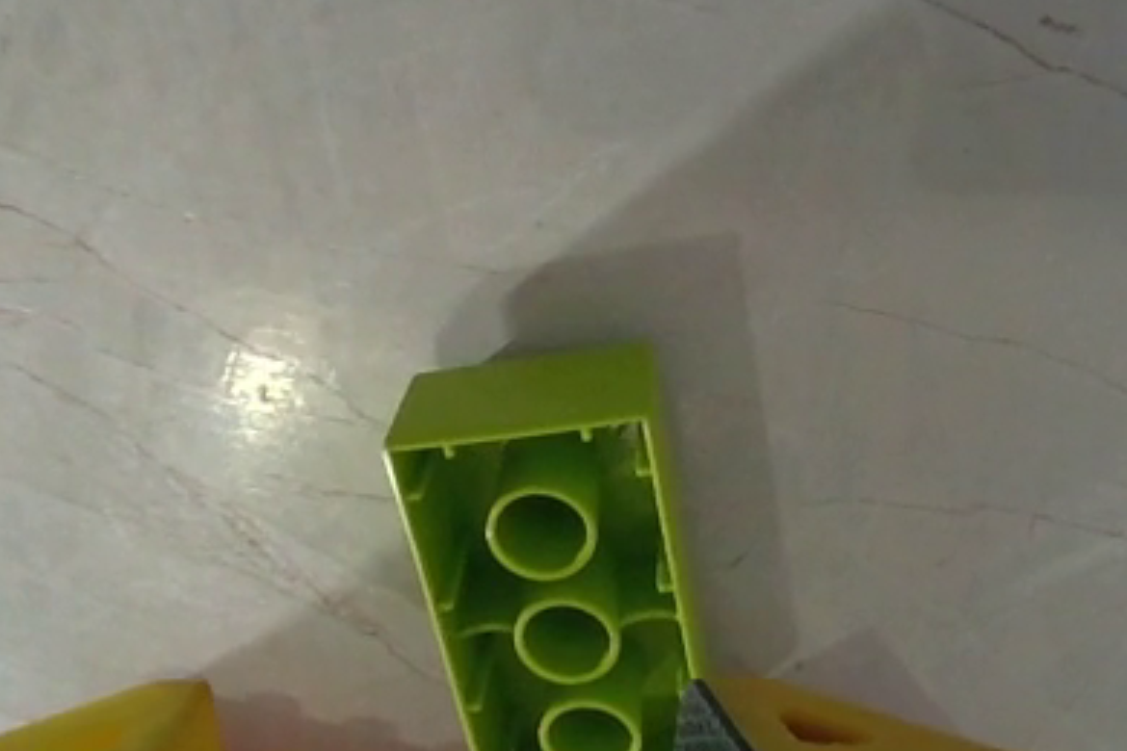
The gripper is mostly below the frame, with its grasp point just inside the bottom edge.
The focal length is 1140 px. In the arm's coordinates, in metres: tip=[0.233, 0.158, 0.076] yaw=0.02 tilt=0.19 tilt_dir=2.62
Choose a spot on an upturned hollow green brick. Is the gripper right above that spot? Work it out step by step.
Upturned hollow green brick: at (547, 584)
Going straight down, the gripper lands at: (508, 474)
Gap right in the picture ~ 0.005 m
Gap up in the picture ~ -0.016 m
Picture right, in the arm's axes = (cos(yaw), sin(yaw)) = (cos(0.02), sin(0.02)) = (1.000, 0.020)
Picture up, in the arm's axes = (-sin(yaw), cos(yaw)) = (-0.020, 1.000)
Move = gap right * picture right + gap up * picture up = 0.005 * (1.000, 0.020) + (-0.016) * (-0.020, 1.000) = (0.005, -0.016) m
Goal = tip + move = (0.233, 0.158) + (0.005, -0.016) = (0.238, 0.142) m
Length of the move = sqrt(0.005**2 + (-0.016)**2) = 0.017 m
Lined up (within 0.02 m)? 0.017 < 0.02, so yes
